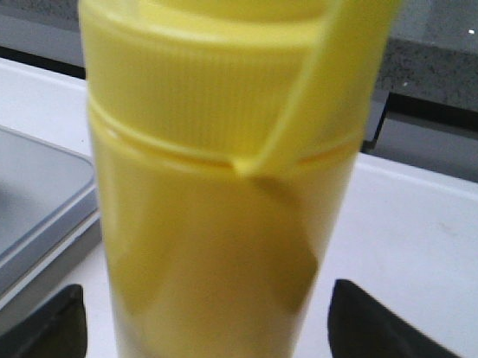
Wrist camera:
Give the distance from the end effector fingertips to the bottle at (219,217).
Around 1.7 inches to the bottle at (219,217).
